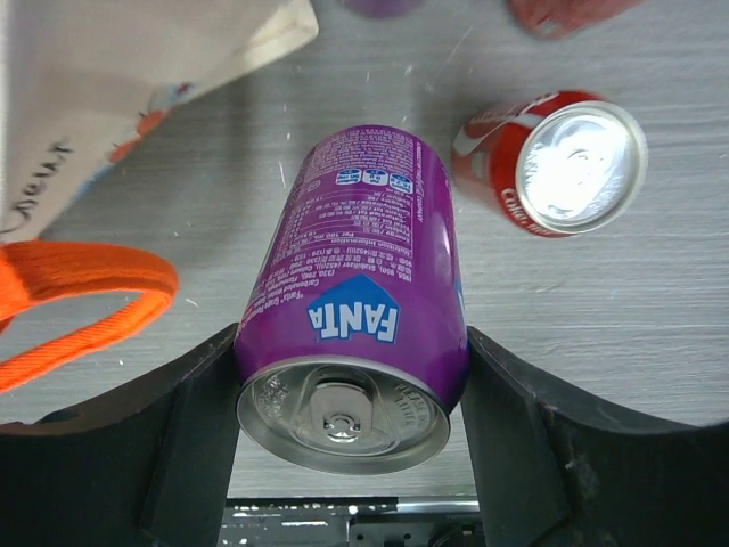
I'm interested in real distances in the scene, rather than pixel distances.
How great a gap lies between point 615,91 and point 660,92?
29 mm

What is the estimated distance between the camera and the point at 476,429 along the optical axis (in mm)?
114

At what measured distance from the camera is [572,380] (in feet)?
1.122

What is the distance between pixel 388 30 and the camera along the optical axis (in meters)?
0.271

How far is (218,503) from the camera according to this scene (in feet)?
0.360

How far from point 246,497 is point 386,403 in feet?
1.044

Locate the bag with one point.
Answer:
(127, 80)

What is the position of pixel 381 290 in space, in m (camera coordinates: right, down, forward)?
(0.006, 0.003, 0.110)

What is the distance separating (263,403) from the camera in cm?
11.8

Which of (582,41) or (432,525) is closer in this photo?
(582,41)

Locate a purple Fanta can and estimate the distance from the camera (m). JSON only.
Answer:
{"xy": [365, 296], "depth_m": 0.108}

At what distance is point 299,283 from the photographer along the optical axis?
0.373ft

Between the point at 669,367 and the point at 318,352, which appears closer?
the point at 318,352

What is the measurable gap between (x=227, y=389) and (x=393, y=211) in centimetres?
6.7

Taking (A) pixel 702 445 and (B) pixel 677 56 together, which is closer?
(A) pixel 702 445

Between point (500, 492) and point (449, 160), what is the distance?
23.7cm

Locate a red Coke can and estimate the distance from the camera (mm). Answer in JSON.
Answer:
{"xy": [558, 160], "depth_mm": 184}

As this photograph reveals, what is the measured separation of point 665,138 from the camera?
29.0 centimetres

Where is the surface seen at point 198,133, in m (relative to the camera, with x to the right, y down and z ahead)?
(-0.104, -0.094, 0.289)

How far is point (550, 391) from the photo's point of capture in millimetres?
86
